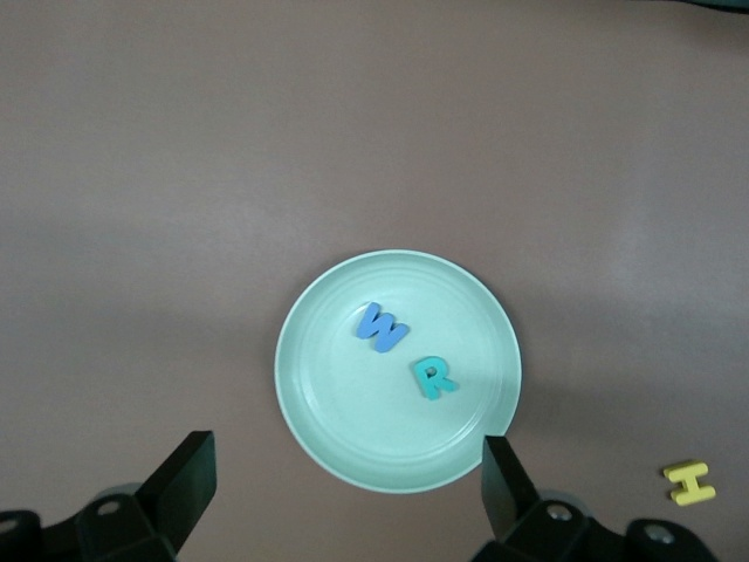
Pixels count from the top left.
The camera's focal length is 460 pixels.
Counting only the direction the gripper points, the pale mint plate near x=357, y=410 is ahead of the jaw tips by 22.3 cm.
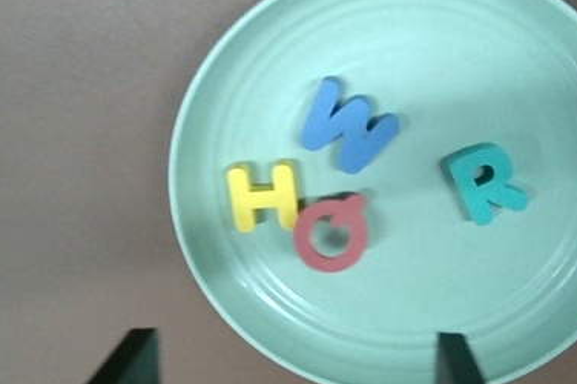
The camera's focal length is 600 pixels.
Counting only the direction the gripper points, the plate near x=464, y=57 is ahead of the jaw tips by 9.1 cm.
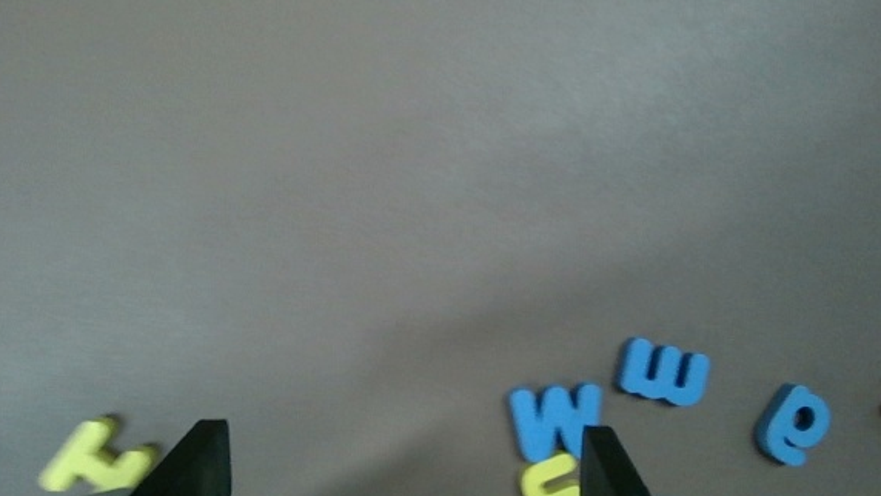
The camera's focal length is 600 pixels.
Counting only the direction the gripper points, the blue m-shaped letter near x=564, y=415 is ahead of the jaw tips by 8.9 cm.
